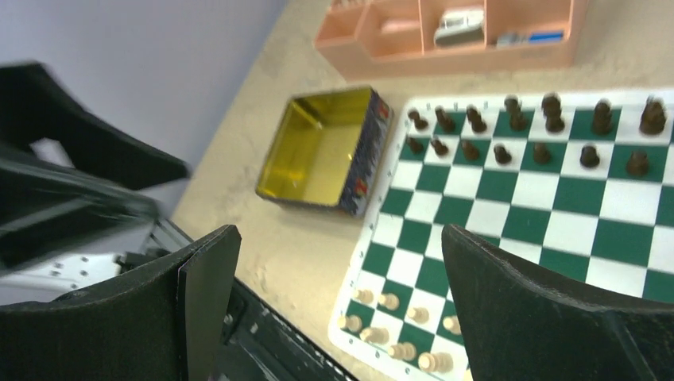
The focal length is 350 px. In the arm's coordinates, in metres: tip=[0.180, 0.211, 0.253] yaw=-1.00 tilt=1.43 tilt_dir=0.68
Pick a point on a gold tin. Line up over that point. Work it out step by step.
Gold tin: at (321, 160)
Going straight down, the gripper lands at: (492, 311)
Error right in the image ~ -0.203 m
Error up in the image ~ 0.242 m
Image right, in the arm's axes = (cos(yaw), sin(yaw)) = (cos(-1.00), sin(-1.00)) = (0.540, -0.841)
Image up, in the arm's axes = (-sin(yaw), cos(yaw)) = (0.841, 0.540)
Move = error right * image right + error up * image up = -0.203 * (0.540, -0.841) + 0.242 * (0.841, 0.540) = (0.094, 0.301) m
Target = tip + move = (0.180, 0.211) + (0.094, 0.301) = (0.274, 0.512) m
Distance to move = sqrt(0.094**2 + 0.301**2) = 0.315 m
Lined up to begin with (within 0.02 m)? 0.315 >= 0.02, so no
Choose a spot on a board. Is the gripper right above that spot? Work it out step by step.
Board: at (581, 218)
Going straight down, the gripper lands at: (492, 311)
Error right in the image ~ 0.092 m
Error up in the image ~ 0.071 m
Image right, in the arm's axes = (cos(yaw), sin(yaw)) = (cos(-1.00), sin(-1.00)) = (0.540, -0.841)
Image up, in the arm's axes = (-sin(yaw), cos(yaw)) = (0.841, 0.540)
Move = error right * image right + error up * image up = 0.092 * (0.540, -0.841) + 0.071 * (0.841, 0.540) = (0.109, -0.039) m
Target = tip + move = (0.180, 0.211) + (0.109, -0.039) = (0.289, 0.172) m
Distance to move = sqrt(0.109**2 + (-0.039)**2) = 0.116 m
Lined up (within 0.02 m)? 0.116 >= 0.02, so no
